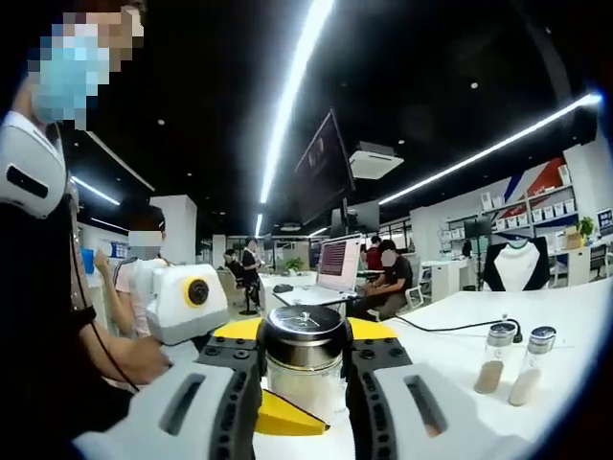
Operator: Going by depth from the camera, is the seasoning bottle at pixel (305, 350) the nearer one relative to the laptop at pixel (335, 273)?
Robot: Yes
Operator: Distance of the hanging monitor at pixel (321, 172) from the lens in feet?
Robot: Approx. 2.8 feet
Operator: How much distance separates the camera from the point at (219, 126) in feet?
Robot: Approx. 7.3 feet
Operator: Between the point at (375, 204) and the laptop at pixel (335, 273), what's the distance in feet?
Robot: Approx. 4.4 feet
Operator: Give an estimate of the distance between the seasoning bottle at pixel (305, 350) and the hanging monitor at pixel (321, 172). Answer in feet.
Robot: Approx. 2.7 feet
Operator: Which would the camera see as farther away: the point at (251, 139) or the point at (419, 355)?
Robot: The point at (251, 139)
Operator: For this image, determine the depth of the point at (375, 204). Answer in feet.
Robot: Approx. 6.5 feet
